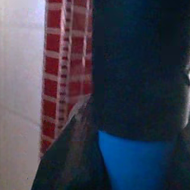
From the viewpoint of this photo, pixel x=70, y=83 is fifty-five centimetres away.
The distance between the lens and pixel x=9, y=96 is seventy centimetres.
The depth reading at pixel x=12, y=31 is sixty-five centimetres.
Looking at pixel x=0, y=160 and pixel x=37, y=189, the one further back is pixel x=0, y=160.
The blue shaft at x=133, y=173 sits six centimetres from the camera.
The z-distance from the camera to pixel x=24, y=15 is sixty centimetres.
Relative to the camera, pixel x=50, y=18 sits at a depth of fifty-two centimetres.
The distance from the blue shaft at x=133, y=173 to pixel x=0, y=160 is eighty-two centimetres.
